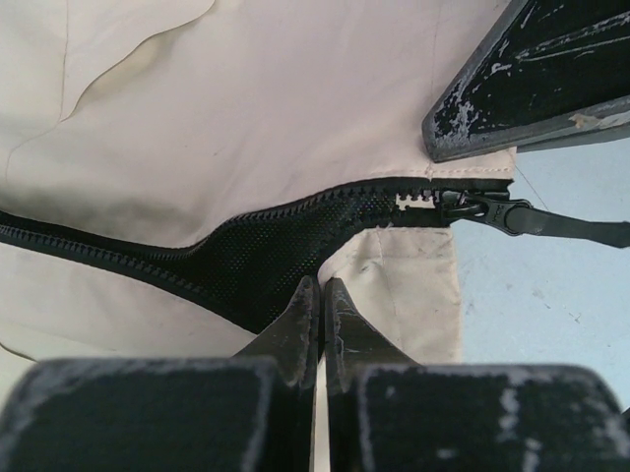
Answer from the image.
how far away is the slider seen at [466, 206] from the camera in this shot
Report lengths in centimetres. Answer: 13.7
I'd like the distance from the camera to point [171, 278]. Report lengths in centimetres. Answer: 21.6
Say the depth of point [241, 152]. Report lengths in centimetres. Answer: 27.7
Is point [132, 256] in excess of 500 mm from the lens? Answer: no
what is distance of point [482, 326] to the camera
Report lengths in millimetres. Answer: 248
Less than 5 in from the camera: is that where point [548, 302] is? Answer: no
